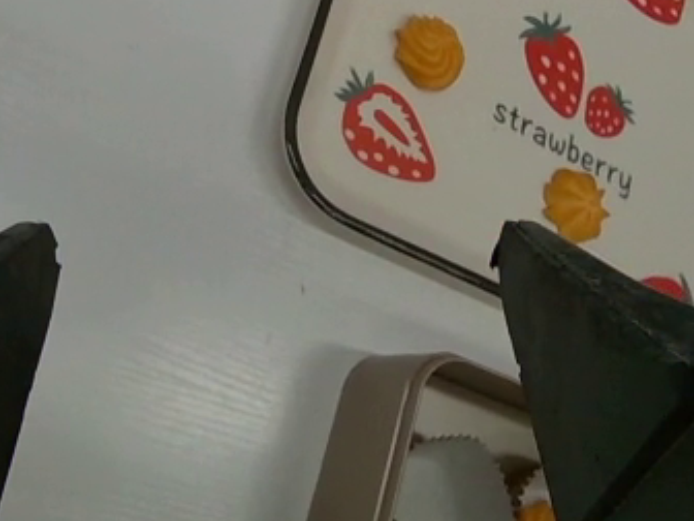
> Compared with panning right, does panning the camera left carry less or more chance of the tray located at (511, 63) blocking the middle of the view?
Less
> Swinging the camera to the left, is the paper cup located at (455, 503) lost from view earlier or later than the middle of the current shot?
Earlier
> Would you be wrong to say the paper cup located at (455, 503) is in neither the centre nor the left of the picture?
No
